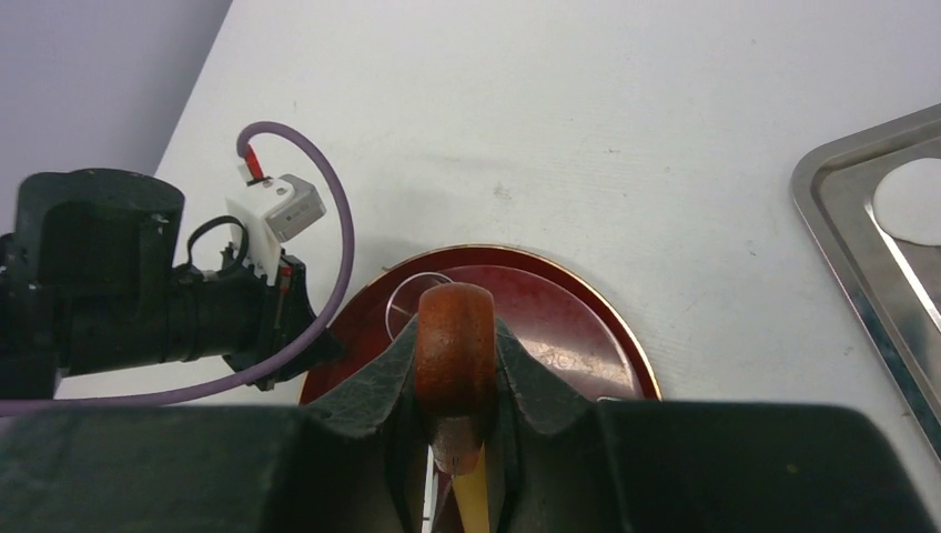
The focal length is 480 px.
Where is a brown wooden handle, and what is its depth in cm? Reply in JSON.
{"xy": [455, 335], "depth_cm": 9.7}
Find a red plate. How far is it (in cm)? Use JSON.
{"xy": [569, 328], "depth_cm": 38.1}
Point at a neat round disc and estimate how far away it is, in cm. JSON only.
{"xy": [907, 199], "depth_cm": 32.6}
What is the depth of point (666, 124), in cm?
40.5
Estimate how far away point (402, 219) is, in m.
0.471
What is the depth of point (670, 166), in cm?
39.4
